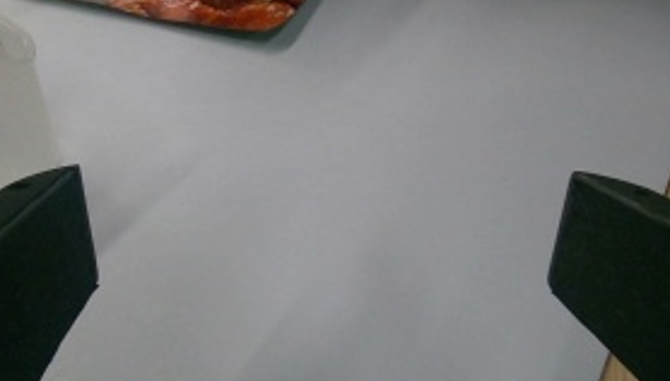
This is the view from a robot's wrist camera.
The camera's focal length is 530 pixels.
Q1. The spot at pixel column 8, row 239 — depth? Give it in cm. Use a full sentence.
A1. The spot at pixel column 8, row 239 has a depth from the camera of 6.8 centimeters.

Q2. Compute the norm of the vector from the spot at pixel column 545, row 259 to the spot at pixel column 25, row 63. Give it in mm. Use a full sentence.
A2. The direct distance between the spot at pixel column 545, row 259 and the spot at pixel column 25, row 63 works out to 181 millimeters.

